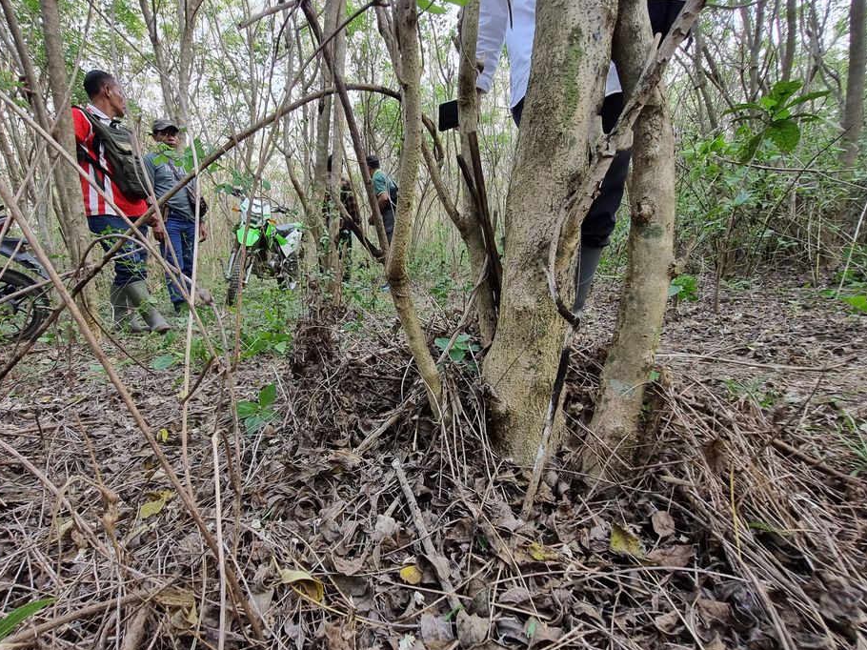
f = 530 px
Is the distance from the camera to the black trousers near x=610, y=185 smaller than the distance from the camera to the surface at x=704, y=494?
no
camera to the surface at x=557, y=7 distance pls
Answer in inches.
65 inches
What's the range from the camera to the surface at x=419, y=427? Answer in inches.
75 inches
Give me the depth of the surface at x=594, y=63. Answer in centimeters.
165 centimeters
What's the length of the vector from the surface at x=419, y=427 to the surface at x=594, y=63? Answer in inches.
53 inches
